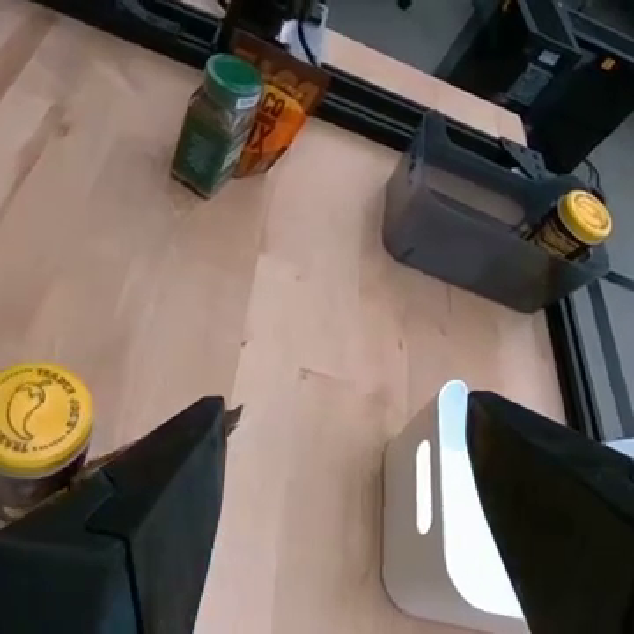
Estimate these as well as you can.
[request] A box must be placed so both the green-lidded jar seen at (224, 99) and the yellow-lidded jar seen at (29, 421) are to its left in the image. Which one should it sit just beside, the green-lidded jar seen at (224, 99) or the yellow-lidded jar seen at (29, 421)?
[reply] The green-lidded jar
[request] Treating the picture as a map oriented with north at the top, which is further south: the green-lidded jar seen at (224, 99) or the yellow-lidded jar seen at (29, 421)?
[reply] The yellow-lidded jar
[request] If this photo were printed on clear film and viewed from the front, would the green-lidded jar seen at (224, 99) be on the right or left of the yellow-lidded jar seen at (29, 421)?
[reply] Right
